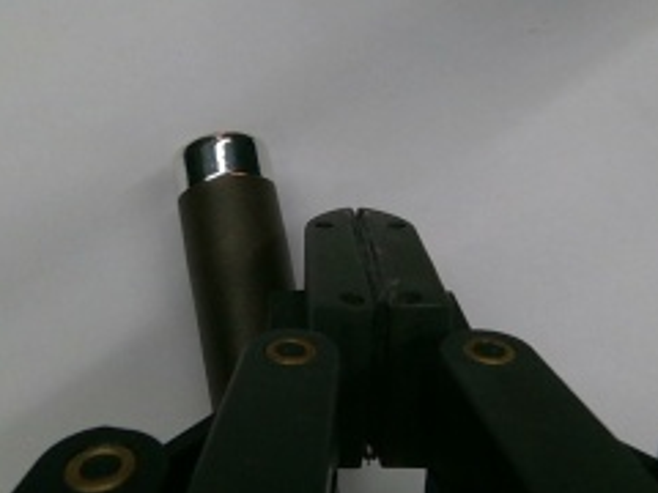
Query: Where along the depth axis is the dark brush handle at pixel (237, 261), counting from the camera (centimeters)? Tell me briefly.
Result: Its depth is about 10.7 cm.
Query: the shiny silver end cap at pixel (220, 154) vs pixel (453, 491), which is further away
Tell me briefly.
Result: It's the shiny silver end cap at pixel (220, 154).
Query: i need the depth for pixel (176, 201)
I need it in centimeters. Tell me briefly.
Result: Close to 12.6 cm.
